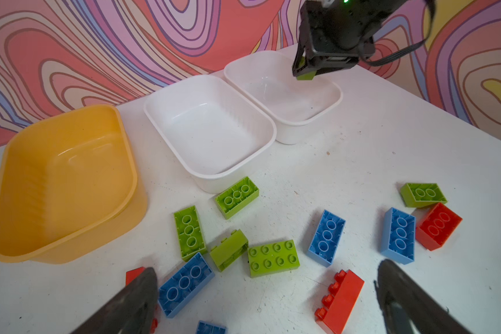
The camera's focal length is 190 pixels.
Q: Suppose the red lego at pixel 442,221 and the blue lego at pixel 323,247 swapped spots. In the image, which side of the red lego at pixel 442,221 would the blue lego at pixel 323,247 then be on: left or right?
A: right
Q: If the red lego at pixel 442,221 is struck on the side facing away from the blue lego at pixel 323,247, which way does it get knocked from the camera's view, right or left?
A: left
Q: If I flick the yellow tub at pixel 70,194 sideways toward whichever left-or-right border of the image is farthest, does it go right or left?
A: right
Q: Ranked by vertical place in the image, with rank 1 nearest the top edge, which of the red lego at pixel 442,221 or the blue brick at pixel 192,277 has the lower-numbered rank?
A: the red lego
